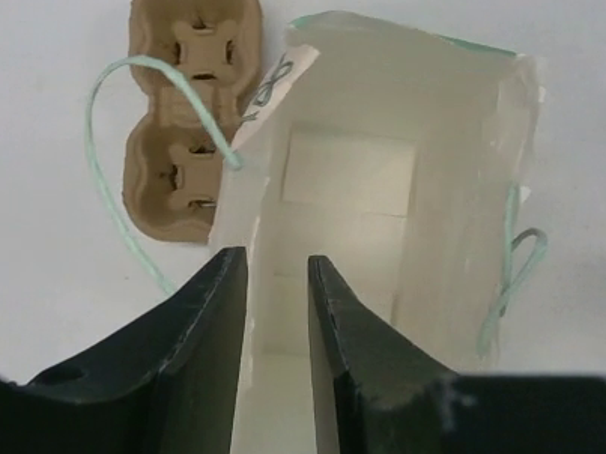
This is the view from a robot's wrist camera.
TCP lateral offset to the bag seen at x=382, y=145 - right: 7.7 cm
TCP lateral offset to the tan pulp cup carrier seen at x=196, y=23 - left: 8.5 cm
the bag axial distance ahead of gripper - 28.0 cm
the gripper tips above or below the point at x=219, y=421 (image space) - above
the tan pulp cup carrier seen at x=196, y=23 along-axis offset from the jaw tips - 35.4 cm
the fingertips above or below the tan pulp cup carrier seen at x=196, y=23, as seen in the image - below
